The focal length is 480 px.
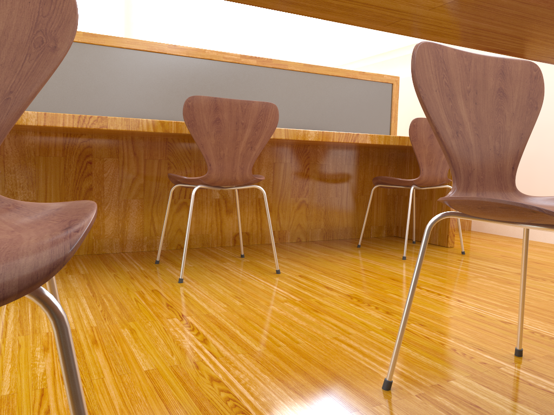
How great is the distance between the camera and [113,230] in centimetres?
228

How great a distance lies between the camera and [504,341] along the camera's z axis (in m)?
1.25

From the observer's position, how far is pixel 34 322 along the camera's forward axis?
4.26ft

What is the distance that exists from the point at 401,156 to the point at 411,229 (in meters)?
0.47

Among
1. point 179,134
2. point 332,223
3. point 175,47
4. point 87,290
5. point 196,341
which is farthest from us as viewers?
point 332,223

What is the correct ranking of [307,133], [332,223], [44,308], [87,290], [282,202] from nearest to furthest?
1. [44,308]
2. [87,290]
3. [307,133]
4. [282,202]
5. [332,223]

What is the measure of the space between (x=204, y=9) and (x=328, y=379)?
8.30 metres

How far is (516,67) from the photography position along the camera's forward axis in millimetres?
1046

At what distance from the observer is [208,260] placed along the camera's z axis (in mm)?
2191

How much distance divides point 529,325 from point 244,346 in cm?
84

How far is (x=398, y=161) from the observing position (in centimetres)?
305

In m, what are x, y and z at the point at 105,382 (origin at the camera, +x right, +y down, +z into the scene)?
(-0.34, 0.35, 0.96)

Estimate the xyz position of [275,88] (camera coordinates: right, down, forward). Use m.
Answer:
(-0.01, -0.66, 2.66)

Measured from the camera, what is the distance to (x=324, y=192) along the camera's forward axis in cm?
282

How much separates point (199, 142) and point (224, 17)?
6873 mm

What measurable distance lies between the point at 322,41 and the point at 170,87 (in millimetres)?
3190

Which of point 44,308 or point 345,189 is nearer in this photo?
point 44,308

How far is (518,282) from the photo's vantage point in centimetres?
191

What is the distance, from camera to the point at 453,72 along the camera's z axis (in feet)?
3.15

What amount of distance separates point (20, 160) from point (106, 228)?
18.5 inches

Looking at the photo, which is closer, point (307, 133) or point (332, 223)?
point (307, 133)

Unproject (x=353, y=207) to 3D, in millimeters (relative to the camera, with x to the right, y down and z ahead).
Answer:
(464, -2, 2930)
